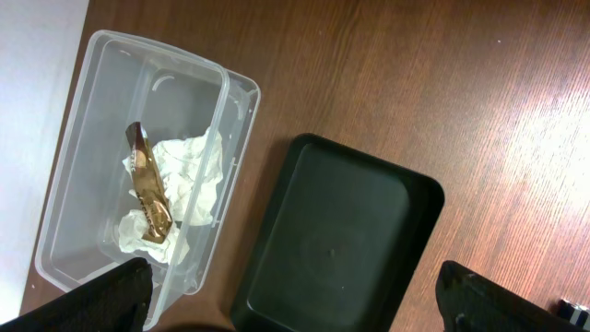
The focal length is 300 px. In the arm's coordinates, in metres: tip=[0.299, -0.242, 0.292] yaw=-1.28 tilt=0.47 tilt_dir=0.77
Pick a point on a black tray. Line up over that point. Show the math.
Black tray: at (353, 210)
Going straight down, the gripper lands at: (347, 189)
Gap right in the picture ~ 0.009 m
Gap up in the picture ~ -0.027 m
Picture right, in the arm's axes = (cos(yaw), sin(yaw)) = (cos(-1.28), sin(-1.28)) = (0.287, -0.958)
Picture up, in the arm's axes = (-sin(yaw), cos(yaw)) = (0.958, 0.287)
Move = gap right * picture right + gap up * picture up = 0.009 * (0.287, -0.958) + (-0.027) * (0.958, 0.287) = (-0.023, -0.016) m
Goal = tip + move = (0.299, -0.242) + (-0.023, -0.016) = (0.276, -0.258) m
Length of the move = sqrt((-0.023)**2 + (-0.016)**2) = 0.028 m
Lined up before the move (within 0.02 m)? 0.028 >= 0.02, so no
